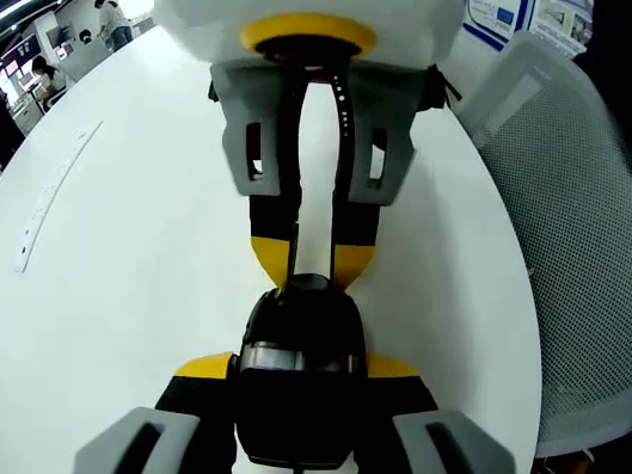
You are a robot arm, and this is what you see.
The offset in depth of pixel column 459, row 216 relative to pixel column 130, row 386 is 8cm.
Out of pixel column 454, row 217 and pixel column 455, row 315, closest to the camera is pixel column 455, row 315.
Looking through the camera, pixel column 183, row 234 is about 18cm away.
In this photo, of pixel column 167, row 356 and pixel column 429, row 178, the more distant one is pixel column 429, row 178.
